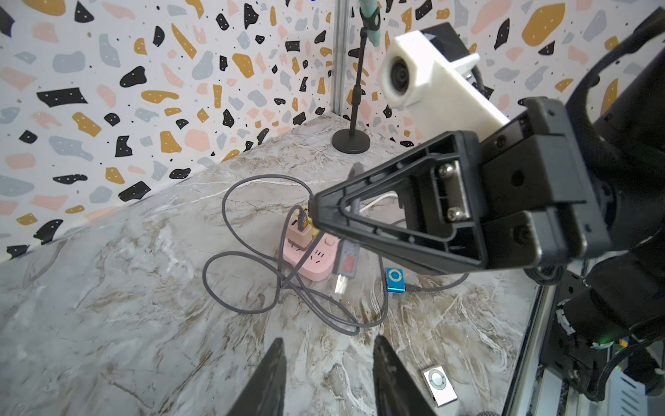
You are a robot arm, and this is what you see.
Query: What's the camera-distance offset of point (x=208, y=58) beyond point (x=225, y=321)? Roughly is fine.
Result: 154 mm.
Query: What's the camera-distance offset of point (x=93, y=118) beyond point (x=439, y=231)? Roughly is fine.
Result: 309 mm.
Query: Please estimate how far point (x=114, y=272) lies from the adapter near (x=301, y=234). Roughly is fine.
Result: 332 mm.
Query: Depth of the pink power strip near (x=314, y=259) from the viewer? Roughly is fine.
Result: 399 mm.
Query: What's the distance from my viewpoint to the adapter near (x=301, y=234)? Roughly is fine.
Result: 380 mm.
